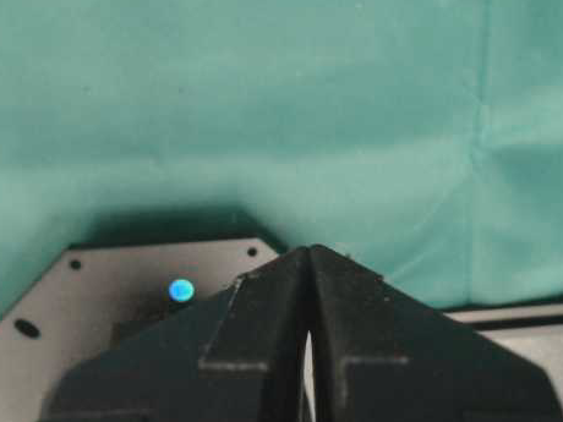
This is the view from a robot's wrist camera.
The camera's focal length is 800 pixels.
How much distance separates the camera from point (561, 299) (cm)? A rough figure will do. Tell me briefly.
The camera sees point (561, 299) at a depth of 41 centimeters.
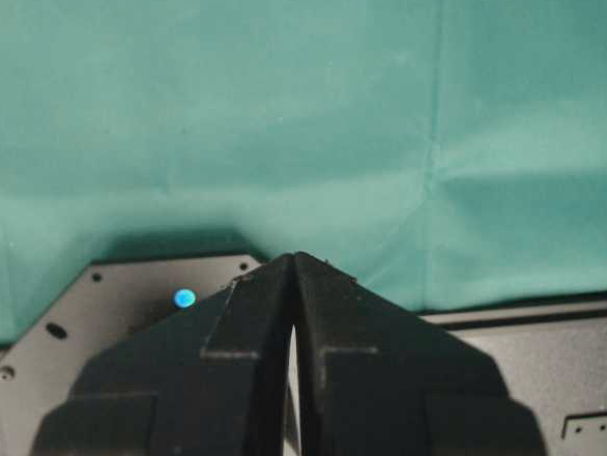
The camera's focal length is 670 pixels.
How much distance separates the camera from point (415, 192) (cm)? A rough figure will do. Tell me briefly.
The camera sees point (415, 192) at a depth of 38 centimeters.
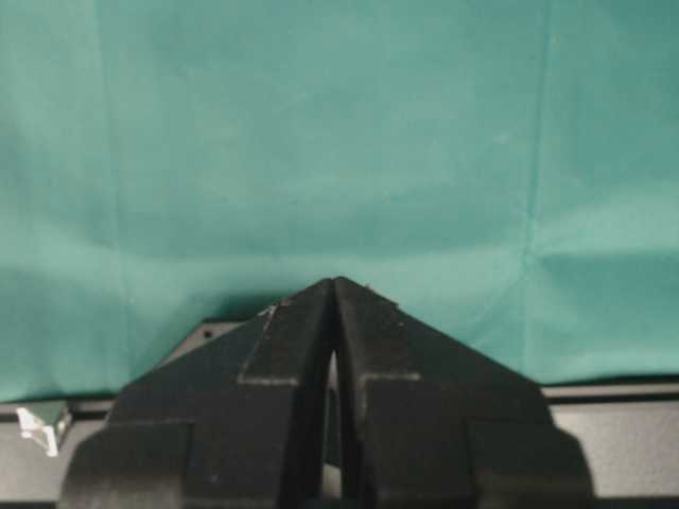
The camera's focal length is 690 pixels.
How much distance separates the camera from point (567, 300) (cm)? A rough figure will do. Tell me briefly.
The camera sees point (567, 300) at a depth of 36 centimeters.
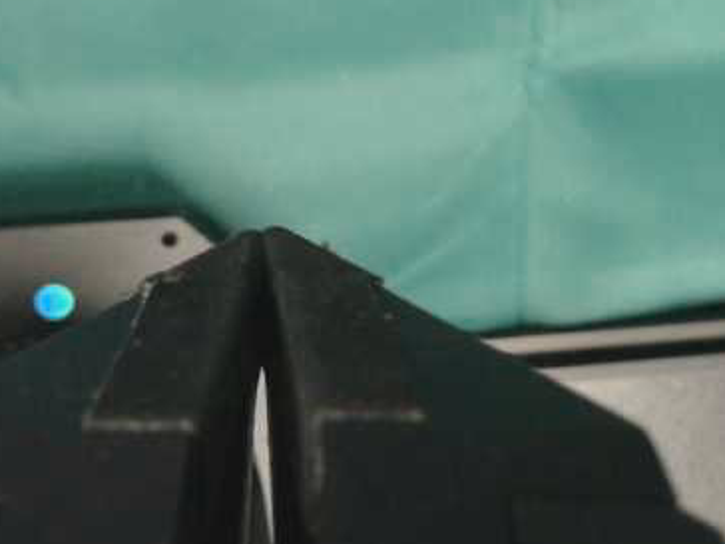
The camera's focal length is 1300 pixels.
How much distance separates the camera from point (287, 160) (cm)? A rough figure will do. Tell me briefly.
The camera sees point (287, 160) at a depth of 37 centimeters.
